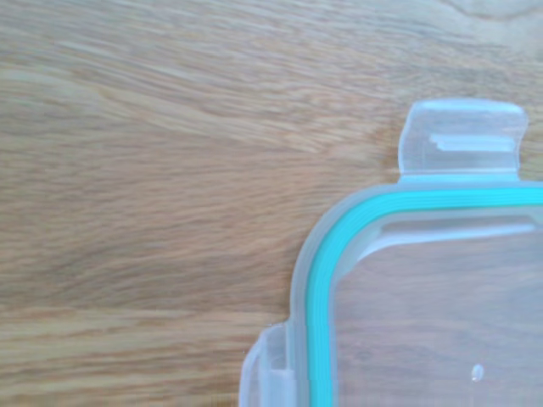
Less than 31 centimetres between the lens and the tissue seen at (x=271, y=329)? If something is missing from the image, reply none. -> none
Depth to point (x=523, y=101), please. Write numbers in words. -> Nineteen centimetres
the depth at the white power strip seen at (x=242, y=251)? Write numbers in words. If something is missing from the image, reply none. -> none
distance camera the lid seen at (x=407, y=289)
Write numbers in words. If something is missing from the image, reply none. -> Seventeen centimetres
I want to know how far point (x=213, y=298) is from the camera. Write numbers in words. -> Fourteen centimetres
